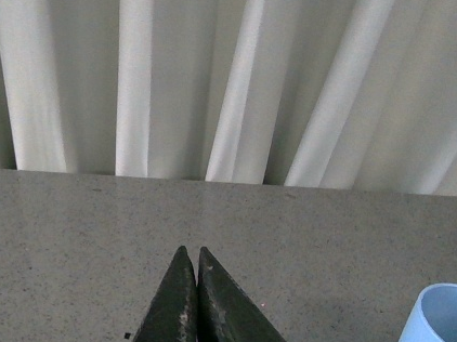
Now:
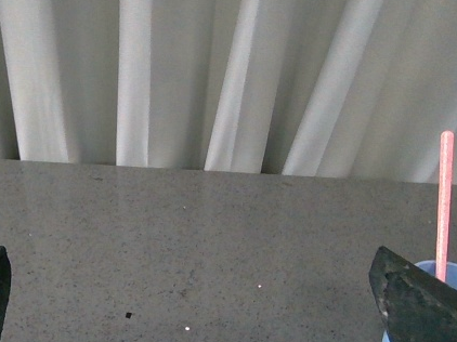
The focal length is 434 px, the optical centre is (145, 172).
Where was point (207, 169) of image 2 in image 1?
[208, 180]
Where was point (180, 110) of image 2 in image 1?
[181, 120]
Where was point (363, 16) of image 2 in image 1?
[369, 26]
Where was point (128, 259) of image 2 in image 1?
[127, 275]
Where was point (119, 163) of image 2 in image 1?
[118, 174]
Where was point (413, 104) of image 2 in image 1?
[419, 114]
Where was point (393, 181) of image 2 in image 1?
[398, 192]
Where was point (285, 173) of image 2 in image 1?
[288, 184]
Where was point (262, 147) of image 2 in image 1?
[265, 158]
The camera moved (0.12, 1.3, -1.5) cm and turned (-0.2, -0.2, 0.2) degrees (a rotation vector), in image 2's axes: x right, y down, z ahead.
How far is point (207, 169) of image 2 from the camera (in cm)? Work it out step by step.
Match in image 1: (208, 180)
Lens distortion: small
Without the rotation = (208, 180) rotated by (0.2, 0.2, -0.2) degrees = (210, 178)
Disparity in y = 178 - 169 = 9 px, too small to triangulate
Depth by eye ≈ 66.3 cm
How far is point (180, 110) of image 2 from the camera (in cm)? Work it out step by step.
Match in image 1: (181, 120)
Lens distortion: small
Without the rotation = (181, 120) rotated by (0.2, 0.2, -0.2) degrees = (182, 118)
Disparity in y = 118 - 110 = 8 px, too small to triangulate
Depth by eye ≈ 62.6 cm
